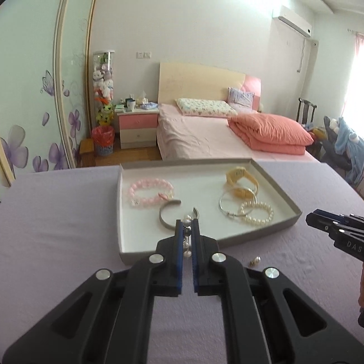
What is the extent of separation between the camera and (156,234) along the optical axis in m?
0.256

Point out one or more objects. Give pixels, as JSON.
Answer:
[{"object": "grey cuff bracelet", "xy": [164, 216]}, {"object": "dangling pearl earring", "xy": [186, 238]}]

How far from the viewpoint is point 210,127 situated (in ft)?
5.034

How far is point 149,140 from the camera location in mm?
1950

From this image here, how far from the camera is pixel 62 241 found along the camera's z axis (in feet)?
0.711

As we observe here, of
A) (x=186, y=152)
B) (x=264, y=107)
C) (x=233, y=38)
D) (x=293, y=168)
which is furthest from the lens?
(x=264, y=107)

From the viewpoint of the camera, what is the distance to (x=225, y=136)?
141.3 centimetres

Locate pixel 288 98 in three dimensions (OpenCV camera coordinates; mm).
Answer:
(1883, -1488, 2346)

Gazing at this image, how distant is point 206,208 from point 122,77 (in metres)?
2.062

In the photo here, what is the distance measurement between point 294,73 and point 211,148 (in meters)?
2.533

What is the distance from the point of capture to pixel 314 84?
1.966 metres

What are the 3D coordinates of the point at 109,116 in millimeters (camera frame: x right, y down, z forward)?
(-844, -761, 1771)

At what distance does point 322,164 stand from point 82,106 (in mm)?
2159

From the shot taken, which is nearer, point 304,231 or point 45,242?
point 45,242

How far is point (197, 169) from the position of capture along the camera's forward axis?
1.298 feet

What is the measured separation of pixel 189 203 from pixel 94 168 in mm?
243

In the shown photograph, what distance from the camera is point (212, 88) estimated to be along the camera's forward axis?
198.2 centimetres

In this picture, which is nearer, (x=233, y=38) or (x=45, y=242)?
(x=45, y=242)
